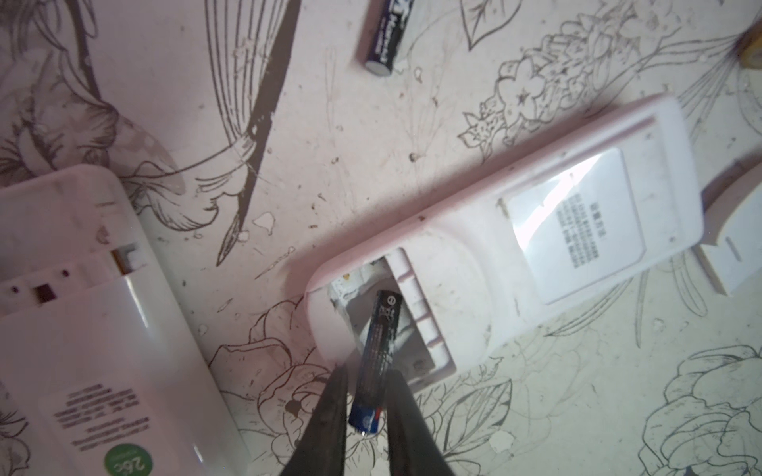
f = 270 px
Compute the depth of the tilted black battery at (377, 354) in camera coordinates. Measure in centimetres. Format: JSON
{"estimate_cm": 9.5}
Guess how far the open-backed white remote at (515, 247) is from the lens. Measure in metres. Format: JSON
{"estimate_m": 0.095}
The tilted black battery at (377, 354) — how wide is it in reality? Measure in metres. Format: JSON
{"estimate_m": 0.010}
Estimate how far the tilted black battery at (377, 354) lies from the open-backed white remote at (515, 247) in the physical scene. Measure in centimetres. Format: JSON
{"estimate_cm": 6.1}
